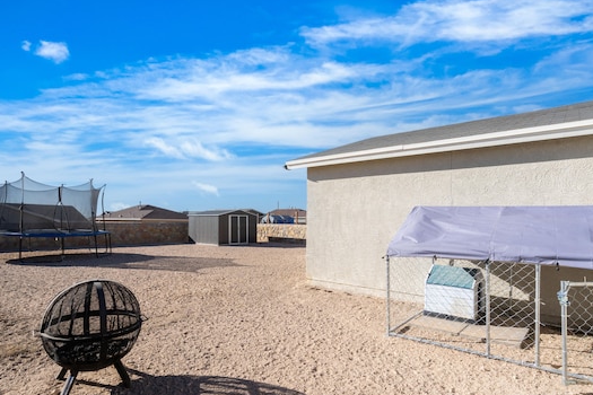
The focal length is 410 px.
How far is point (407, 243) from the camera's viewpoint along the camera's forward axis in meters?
5.93

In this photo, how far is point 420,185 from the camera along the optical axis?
8.01 metres

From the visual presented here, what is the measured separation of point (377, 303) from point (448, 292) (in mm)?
1674

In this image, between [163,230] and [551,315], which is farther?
[163,230]

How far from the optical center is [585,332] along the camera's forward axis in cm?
613

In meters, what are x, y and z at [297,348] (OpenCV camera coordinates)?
(0.01, 2.01, 5.40)

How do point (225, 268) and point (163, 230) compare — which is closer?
point (225, 268)

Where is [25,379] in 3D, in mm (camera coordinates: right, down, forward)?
(-2872, 1934, 4170)

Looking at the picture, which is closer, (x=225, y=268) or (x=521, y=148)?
(x=521, y=148)

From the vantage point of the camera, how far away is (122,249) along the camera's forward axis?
1870 centimetres

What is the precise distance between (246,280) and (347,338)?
5.16 meters

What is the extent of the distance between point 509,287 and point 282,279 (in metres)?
5.65

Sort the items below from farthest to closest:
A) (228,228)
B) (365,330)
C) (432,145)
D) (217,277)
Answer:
(228,228)
(217,277)
(432,145)
(365,330)

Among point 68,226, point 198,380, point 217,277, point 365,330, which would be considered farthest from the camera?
point 68,226

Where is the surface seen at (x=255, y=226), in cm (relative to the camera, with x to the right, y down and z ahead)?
(-250, 177, 2468)

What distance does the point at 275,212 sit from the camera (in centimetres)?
5185

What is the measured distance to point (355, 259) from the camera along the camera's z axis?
8929 mm

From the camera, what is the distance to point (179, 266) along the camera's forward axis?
42.8 feet

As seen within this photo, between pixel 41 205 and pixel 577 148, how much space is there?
1735cm

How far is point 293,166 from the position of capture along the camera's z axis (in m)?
10.2

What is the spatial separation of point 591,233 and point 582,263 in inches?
25.1

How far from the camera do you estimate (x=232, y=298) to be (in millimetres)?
8383

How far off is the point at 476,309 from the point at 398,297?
1.81 meters
